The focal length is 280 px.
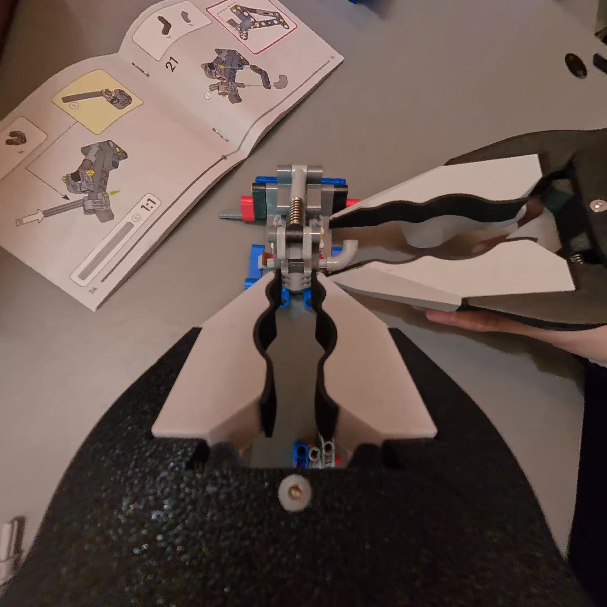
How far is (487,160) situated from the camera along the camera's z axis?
0.460 feet

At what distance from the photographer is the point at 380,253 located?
0.206m

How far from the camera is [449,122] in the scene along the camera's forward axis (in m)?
0.253

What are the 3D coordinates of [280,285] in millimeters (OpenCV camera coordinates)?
(-12, -9, 135)

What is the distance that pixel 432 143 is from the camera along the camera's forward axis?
243mm

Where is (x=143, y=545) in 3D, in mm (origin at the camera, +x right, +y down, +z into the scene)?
(-25, 38, 43)

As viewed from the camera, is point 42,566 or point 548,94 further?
point 548,94

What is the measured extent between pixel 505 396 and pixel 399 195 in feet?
0.581

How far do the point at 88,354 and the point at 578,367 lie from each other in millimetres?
361

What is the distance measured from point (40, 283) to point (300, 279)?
13.7cm

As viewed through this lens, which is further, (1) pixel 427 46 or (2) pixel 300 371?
(1) pixel 427 46

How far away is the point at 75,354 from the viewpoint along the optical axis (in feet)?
0.461

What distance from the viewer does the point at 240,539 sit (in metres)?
0.044

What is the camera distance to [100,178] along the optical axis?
0.503 feet

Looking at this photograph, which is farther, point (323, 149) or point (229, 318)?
point (323, 149)

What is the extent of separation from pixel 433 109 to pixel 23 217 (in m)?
0.315

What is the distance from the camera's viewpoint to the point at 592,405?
0.229 metres

